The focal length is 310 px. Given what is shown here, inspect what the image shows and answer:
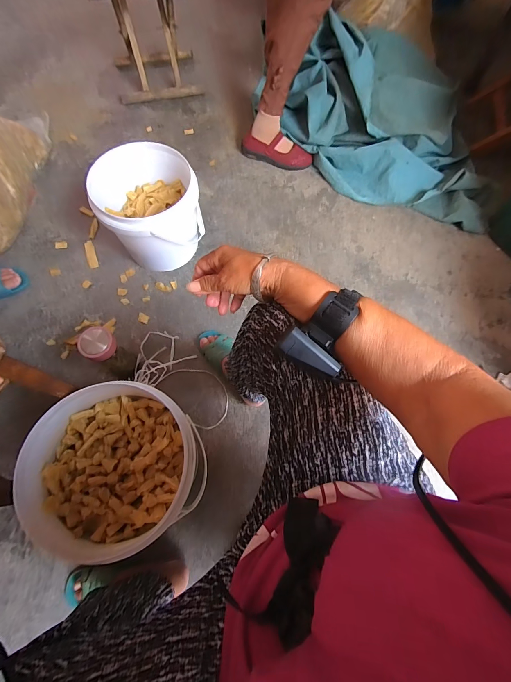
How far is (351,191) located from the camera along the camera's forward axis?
102.1cm

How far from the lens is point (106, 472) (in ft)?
1.73

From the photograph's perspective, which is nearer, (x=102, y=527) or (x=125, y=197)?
(x=102, y=527)

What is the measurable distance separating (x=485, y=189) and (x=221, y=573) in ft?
4.26

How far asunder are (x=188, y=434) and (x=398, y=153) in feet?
3.33

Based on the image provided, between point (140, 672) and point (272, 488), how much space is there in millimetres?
210

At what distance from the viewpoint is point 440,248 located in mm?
964

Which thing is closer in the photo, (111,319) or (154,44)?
(111,319)

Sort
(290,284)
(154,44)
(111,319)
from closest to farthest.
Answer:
(290,284), (111,319), (154,44)

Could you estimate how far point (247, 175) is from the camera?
1.05m

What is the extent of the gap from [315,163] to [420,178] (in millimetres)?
337

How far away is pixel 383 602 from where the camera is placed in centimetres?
19.2

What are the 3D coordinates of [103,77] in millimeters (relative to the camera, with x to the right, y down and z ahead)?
(-566, -981, 1155)

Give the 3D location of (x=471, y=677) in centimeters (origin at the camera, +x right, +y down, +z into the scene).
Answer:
(9.9, 15.4, 14.2)

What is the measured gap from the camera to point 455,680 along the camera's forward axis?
0.481 feet

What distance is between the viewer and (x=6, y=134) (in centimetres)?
90.4

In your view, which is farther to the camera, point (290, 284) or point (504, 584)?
point (290, 284)

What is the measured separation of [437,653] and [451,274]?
0.99 metres

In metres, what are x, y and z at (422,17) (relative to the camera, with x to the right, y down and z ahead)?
(0.546, -1.057, 1.016)

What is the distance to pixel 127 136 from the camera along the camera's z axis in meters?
1.07

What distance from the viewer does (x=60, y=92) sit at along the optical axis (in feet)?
3.70

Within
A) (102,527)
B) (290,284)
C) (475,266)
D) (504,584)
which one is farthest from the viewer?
(475,266)

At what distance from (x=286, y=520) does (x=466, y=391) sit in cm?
21.0
